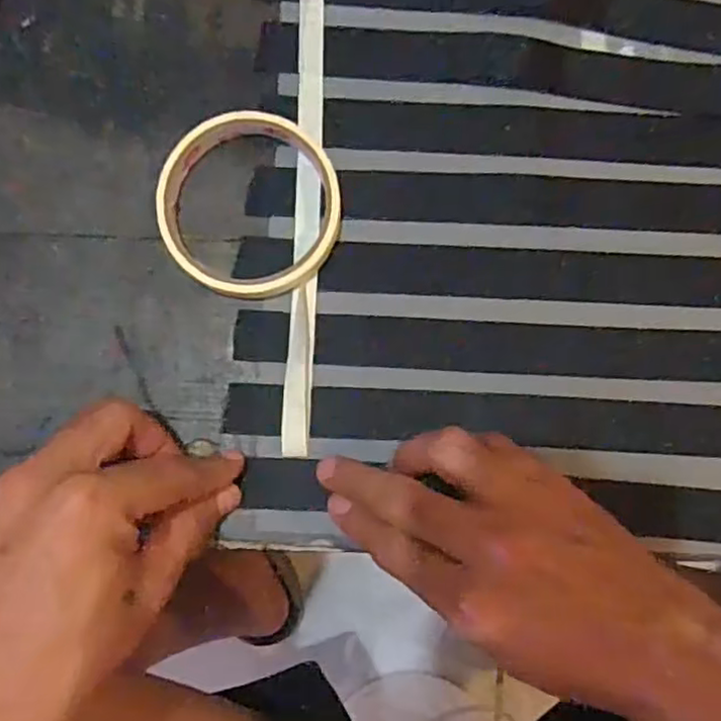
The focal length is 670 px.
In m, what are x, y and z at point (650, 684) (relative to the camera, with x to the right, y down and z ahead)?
(0.109, 0.122, 0.244)

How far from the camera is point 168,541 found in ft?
0.909

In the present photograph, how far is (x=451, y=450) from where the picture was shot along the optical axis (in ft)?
0.889

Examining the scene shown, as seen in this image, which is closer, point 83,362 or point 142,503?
point 142,503

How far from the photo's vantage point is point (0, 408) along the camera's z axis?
12.92 inches

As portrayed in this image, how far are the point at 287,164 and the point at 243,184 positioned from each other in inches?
0.97

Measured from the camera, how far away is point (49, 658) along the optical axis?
0.226 m

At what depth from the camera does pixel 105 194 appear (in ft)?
1.122

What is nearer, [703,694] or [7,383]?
[703,694]

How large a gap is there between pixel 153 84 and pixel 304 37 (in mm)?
80

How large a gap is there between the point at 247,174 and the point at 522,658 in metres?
0.257

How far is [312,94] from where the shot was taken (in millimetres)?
347

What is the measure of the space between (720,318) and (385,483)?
195mm

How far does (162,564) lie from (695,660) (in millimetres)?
210

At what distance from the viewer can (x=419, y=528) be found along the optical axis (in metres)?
0.267

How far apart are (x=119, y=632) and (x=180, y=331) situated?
0.147m

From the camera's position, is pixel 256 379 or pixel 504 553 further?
pixel 256 379

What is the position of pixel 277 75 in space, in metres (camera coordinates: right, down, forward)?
(-0.042, -0.142, 0.350)

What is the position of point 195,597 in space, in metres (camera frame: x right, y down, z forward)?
(-0.139, 0.201, 0.552)

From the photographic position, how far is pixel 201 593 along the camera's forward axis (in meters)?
0.558

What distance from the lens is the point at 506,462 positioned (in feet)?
0.882
